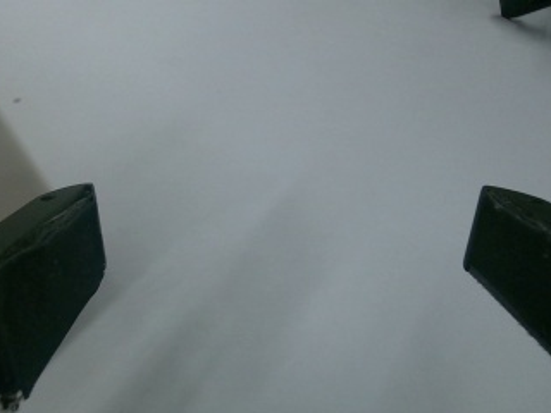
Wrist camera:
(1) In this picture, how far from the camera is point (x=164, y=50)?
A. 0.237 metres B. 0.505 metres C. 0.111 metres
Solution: A
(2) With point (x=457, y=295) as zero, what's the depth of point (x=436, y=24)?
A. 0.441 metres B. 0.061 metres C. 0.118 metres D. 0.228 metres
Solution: C
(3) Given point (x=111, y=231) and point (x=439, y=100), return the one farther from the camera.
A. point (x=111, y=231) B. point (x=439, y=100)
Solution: B
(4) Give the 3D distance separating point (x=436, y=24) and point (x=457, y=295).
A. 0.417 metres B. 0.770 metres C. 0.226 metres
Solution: C
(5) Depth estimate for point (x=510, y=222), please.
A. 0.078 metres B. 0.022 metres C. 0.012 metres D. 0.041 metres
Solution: A
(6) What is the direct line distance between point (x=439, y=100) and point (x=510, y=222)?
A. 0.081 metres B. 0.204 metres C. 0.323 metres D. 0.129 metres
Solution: B
